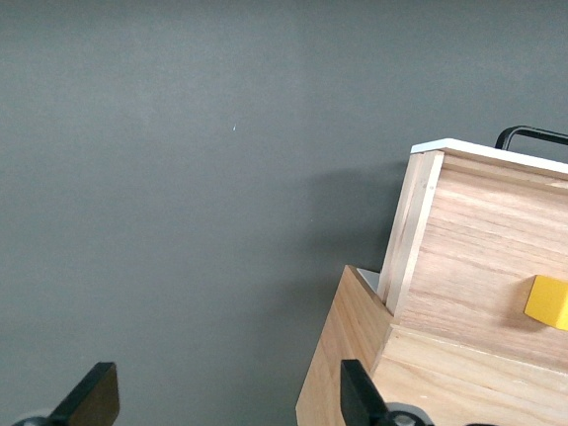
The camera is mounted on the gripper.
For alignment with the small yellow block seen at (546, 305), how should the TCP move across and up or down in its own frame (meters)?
Go 0.328 meters to the right and 0.030 meters down.

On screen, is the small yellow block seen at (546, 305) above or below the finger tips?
The small yellow block seen at (546, 305) appears above the finger tips in the picture.

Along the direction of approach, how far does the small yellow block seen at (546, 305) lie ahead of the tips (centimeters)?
About 24.8 centimeters along the axis.

